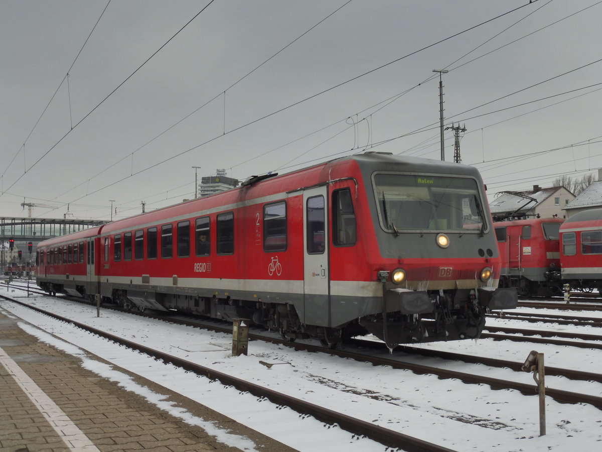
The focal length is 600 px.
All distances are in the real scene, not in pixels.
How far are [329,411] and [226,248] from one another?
7.76m

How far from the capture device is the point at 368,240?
8.99m

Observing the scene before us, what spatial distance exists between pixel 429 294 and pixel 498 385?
2188 mm

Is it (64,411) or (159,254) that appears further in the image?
(159,254)

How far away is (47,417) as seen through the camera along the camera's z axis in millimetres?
6137

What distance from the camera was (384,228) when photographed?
29.9 feet

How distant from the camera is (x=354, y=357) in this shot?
9898mm

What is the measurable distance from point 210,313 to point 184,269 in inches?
58.3

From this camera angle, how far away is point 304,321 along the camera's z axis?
10.4 meters

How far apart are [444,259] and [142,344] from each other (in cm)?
651

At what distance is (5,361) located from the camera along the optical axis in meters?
9.80

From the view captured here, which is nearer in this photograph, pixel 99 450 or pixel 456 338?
pixel 99 450

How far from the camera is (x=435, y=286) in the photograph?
9320 millimetres

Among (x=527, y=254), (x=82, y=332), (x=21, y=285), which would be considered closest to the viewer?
(x=82, y=332)

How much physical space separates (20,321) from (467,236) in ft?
46.0

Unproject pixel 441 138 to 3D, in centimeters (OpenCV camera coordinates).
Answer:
(755, -467, 3219)

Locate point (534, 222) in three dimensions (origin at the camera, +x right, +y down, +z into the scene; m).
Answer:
(10.00, -0.16, 25.73)

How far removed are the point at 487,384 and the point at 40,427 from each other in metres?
5.21

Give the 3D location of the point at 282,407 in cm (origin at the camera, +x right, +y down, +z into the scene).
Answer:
(-21, 201, 663)

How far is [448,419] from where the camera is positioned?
20.1 feet

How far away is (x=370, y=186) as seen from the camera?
30.4 ft

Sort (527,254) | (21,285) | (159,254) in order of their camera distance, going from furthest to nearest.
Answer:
(21,285)
(527,254)
(159,254)

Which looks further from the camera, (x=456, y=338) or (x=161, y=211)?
(x=161, y=211)
